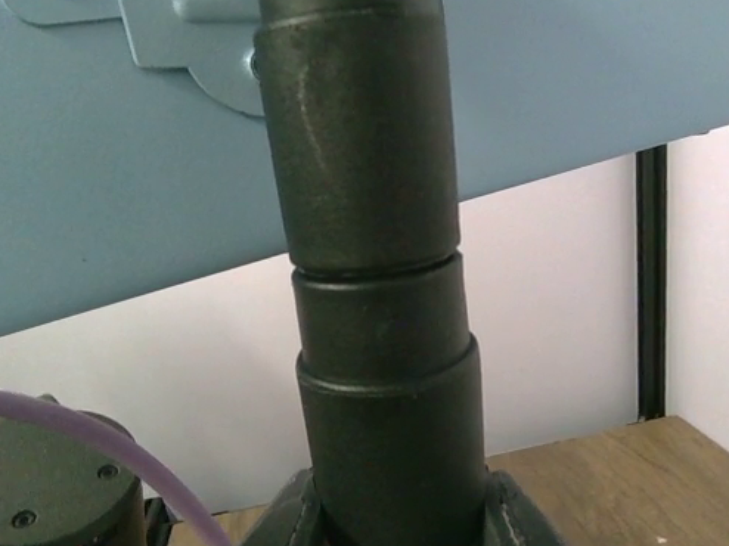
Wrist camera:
[request] checking depth order, the point at <179, 523> or the point at <589, 151> nearer the camera?
[reply] the point at <589, 151>
[request] Is the point at <650, 307> or the point at <98, 45> the nearer one?
[reply] the point at <98, 45>
[request] What depth would a depth sensor at the camera report for the point at <344, 490>?
[reply] 75mm
[request] Could you check which is nearer to the camera, the point at <568, 384> or the point at <45, 160>?
[reply] the point at <45, 160>
[request] What's the length of the vector from the point at <589, 151> to the point at <344, 490>?
[reply] 78mm
